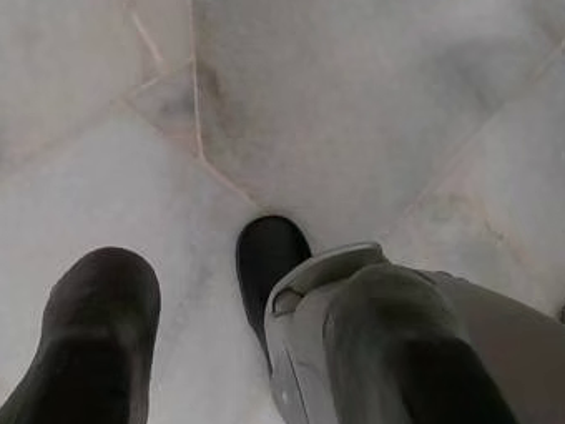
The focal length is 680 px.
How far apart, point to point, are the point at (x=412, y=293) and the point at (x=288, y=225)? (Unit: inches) Roughly 20.7 inches.
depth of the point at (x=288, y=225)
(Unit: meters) Estimated at 0.618 meters.
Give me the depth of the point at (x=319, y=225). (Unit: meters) I'd estimate 0.634 meters.
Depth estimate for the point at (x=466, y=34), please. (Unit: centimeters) 64.8 centimeters from the camera.
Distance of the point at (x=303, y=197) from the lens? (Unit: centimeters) Roughly 63.2 centimeters.
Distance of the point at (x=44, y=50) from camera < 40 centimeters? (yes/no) no
